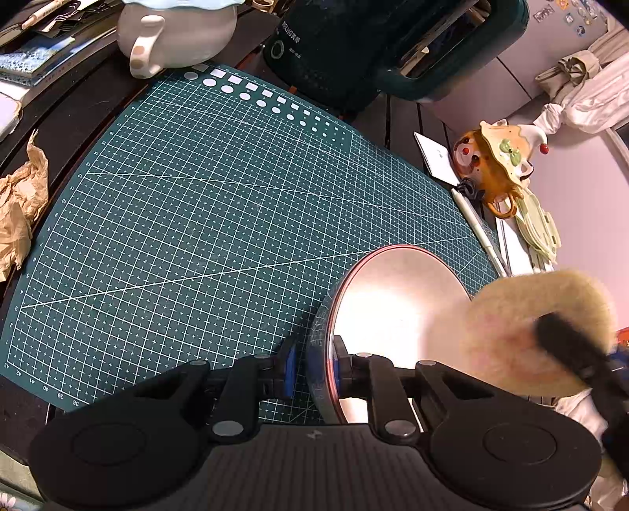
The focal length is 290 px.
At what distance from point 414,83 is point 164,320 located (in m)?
0.260

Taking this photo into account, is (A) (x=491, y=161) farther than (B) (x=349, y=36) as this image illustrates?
Yes

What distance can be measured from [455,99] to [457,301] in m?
1.722

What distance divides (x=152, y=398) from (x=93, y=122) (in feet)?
0.653

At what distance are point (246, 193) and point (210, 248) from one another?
4.8cm

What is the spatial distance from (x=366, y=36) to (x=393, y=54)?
30 mm

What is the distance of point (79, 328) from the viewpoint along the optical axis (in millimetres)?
113

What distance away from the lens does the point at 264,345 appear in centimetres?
16.2

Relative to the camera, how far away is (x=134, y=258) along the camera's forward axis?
13.9 cm

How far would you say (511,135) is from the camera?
0.935 feet

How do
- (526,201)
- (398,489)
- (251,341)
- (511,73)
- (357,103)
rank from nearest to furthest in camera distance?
(398,489), (251,341), (357,103), (526,201), (511,73)

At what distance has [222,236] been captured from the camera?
0.169 metres

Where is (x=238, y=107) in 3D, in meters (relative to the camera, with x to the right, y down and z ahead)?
(-0.064, -0.137, 0.206)

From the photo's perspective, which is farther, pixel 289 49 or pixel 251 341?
pixel 289 49

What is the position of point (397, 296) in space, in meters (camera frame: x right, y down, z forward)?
(0.047, 0.013, 0.166)

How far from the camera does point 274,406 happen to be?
0.153 meters

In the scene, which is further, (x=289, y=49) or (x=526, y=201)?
(x=526, y=201)

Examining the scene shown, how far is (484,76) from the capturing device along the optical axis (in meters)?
1.130

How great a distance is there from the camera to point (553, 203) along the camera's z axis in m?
1.026

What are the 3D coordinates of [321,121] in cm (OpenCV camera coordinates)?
(0.5, -14.3, 24.8)

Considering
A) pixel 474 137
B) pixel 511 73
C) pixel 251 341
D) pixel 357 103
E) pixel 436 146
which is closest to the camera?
pixel 251 341

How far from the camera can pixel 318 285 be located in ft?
0.630

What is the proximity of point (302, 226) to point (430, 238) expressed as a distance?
0.458 ft
